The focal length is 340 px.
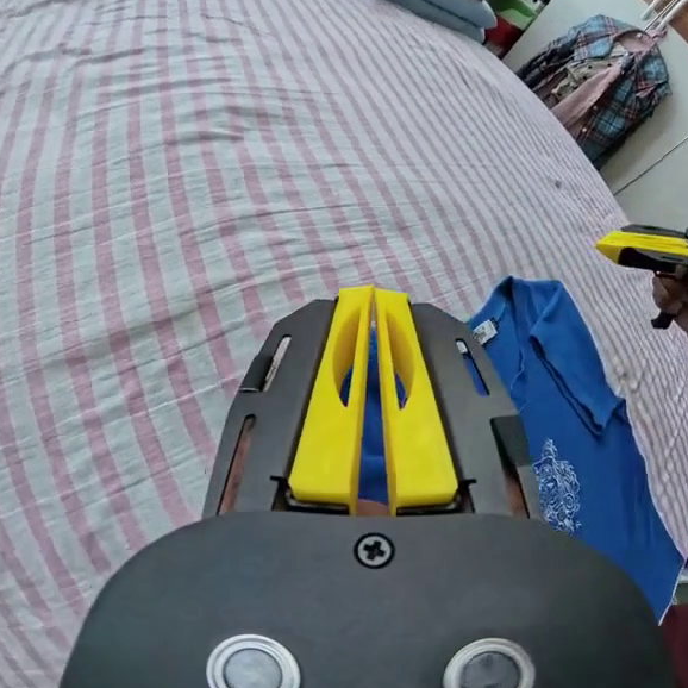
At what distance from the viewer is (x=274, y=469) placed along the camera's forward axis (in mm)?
70

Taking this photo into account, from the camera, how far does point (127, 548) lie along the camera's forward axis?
7.36 inches

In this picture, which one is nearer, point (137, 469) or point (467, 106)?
point (137, 469)

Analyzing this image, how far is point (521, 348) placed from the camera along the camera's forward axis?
1.189 feet

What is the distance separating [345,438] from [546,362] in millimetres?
392

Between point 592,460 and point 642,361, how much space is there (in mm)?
310

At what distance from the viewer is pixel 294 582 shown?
48 mm

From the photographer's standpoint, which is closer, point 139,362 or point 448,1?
point 139,362

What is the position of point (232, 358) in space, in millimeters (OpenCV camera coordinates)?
(-87, 13, 255)

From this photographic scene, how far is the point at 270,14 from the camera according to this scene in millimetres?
398

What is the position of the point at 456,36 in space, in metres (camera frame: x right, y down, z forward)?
(0.337, -0.914, 0.689)

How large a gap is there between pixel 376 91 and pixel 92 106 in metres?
0.410

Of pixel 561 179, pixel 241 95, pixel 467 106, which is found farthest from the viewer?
pixel 561 179

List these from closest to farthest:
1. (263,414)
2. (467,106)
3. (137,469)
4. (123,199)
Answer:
1. (263,414)
2. (137,469)
3. (123,199)
4. (467,106)

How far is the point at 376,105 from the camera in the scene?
1.352 feet

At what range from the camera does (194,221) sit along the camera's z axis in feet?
0.872

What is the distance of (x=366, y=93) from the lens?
0.413 m

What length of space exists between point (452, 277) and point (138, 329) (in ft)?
1.045

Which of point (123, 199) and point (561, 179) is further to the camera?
point (561, 179)

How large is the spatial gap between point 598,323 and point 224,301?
0.571m

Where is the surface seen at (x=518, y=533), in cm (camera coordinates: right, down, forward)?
(3.1, 3.6, 5.1)

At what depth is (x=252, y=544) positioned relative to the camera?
53 mm

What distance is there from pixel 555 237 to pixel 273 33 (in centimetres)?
60.3
